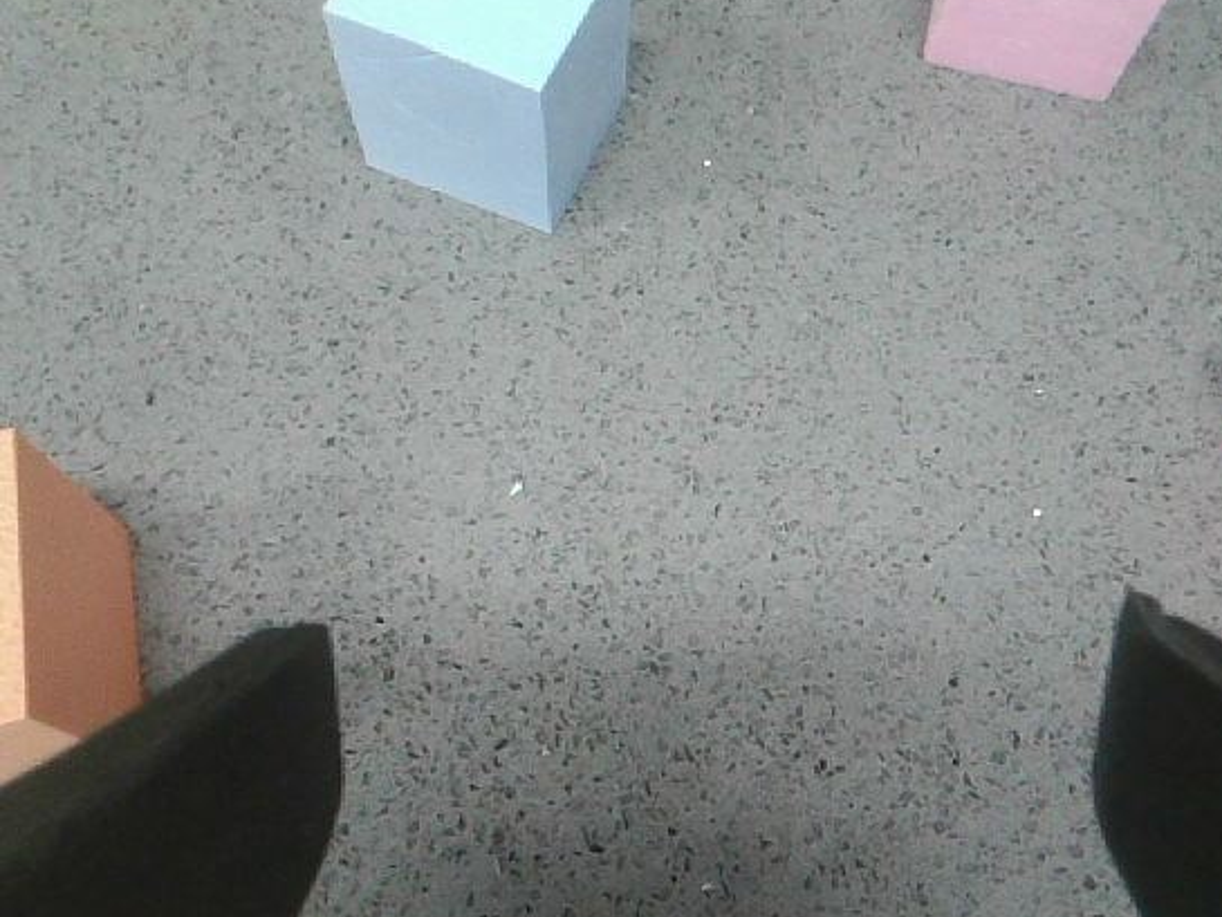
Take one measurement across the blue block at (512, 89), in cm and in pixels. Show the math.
True size ≈ 8.3 cm
Opposite edges: (344, 89), (624, 89)
Size in the image = 624 - 344 = 280 px
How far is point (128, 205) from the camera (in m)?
0.32
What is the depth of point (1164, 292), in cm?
33.9
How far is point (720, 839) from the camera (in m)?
0.26
